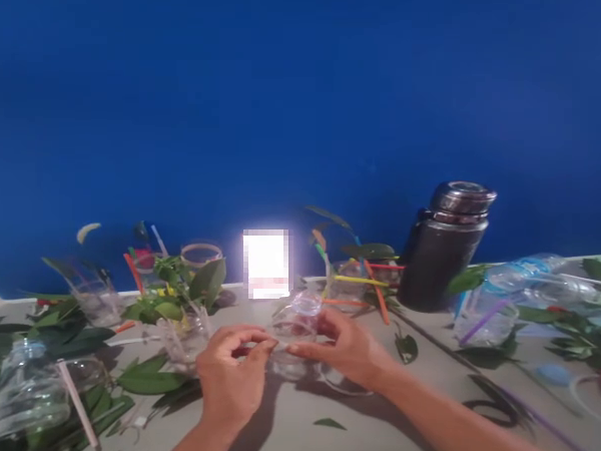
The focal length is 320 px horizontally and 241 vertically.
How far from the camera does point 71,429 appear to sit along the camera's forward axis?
29.7 cm

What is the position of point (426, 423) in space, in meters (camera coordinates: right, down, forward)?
(0.120, 0.249, 0.281)

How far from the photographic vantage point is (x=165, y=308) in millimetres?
317

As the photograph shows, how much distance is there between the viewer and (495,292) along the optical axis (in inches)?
23.09

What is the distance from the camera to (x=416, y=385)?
29.7 cm

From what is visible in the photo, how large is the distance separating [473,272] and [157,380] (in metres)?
0.467

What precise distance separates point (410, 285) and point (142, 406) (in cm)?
45.1

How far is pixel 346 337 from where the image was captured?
1.120 ft

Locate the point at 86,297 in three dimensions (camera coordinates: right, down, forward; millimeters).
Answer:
(-367, 162, 492)

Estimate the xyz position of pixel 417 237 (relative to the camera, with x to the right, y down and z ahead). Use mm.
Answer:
(165, 26, 472)

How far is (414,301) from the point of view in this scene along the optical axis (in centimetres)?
54.0

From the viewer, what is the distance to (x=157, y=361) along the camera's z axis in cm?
39.8

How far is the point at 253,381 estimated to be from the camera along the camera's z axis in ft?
0.944

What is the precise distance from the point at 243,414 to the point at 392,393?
0.497 ft

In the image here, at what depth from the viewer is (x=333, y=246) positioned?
0.495m

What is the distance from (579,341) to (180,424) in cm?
55.5

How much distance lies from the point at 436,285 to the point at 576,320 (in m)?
0.213
